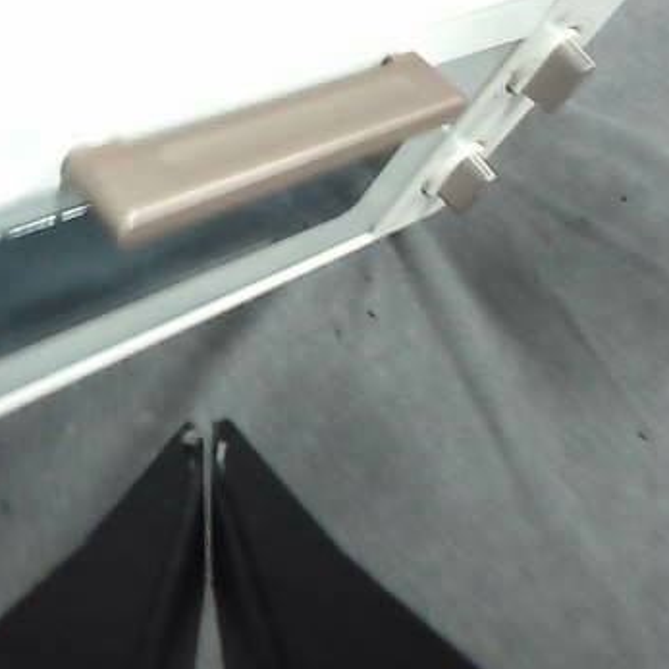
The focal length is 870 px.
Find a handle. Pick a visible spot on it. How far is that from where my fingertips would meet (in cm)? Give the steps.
Where the fingertips would meet: pixel (208, 415), depth ≈ 13.3 cm
Handle: pixel (265, 147), depth ≈ 24.2 cm
Ahead = object depth − fingertip depth = 24.2 − 13.3 = 10.9 cm
Right of the fingertips ≈ 1.6 cm
Down from the fingertips ≈ -5.2 cm
Straight-line distance = √(ahead² + right² + down²) = √(10.9² + 1.6² + (-5.2)²) = 12.2 cm
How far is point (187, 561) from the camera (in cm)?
9.1
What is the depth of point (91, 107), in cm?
21.6
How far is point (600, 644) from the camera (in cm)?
40.1
